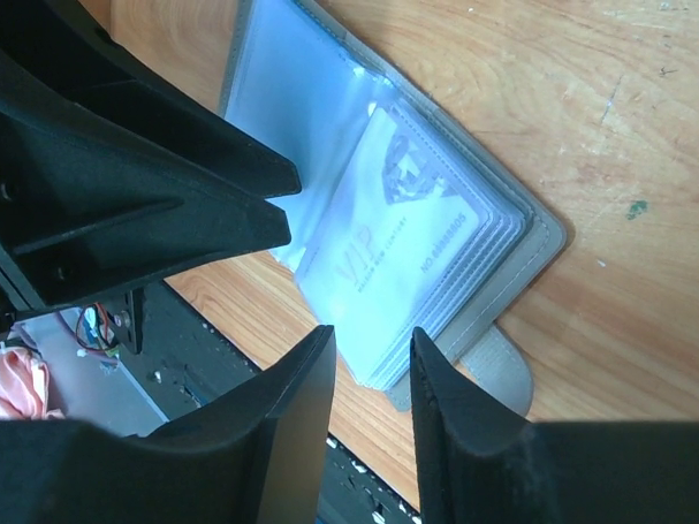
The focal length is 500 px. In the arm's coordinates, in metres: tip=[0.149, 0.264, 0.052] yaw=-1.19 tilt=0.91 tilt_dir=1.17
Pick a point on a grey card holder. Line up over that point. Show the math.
Grey card holder: pixel (309, 80)
Spot straight below the gripper: (420, 317)
Gap right in the image ≈ -0.054 m
Gap up in the image ≈ 0.079 m
Image right, in the arm's axes = (cos(yaw), sin(yaw)) = (cos(-1.19), sin(-1.19)) = (0.372, -0.928)
Image up, in the arm's axes = (-sin(yaw), cos(yaw)) = (0.928, 0.372)
Move = gap right × image right + gap up × image up = -0.054 × (0.372, -0.928) + 0.079 × (0.928, 0.372) = (0.053, 0.080) m
Goal = tip + move = (0.149, 0.264) + (0.053, 0.080) = (0.202, 0.344) m
Length of the move = √(0.053² + 0.080²) = 0.096 m
Lined up before moving (within 0.02 m)? 0.096 ≥ 0.02, so no
